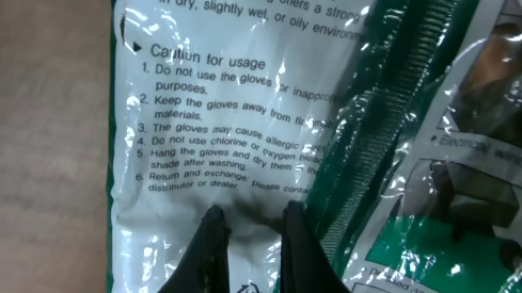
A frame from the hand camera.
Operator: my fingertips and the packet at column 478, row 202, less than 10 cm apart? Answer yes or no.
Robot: Yes
